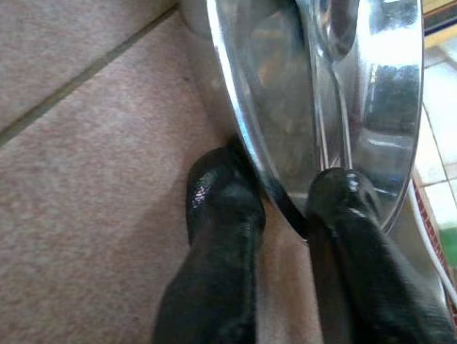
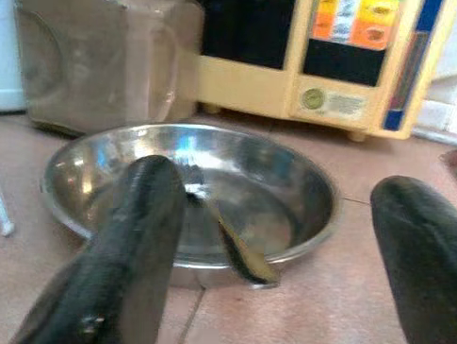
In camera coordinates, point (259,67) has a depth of 0.342 m.
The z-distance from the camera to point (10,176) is 0.246 m.
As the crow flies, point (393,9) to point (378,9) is 0.012 m.
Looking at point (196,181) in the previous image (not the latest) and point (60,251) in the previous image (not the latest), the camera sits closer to point (60,251) in the previous image (not the latest).
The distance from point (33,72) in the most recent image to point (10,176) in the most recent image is 0.081 m.
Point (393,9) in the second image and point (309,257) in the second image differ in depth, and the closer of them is point (309,257) in the second image.
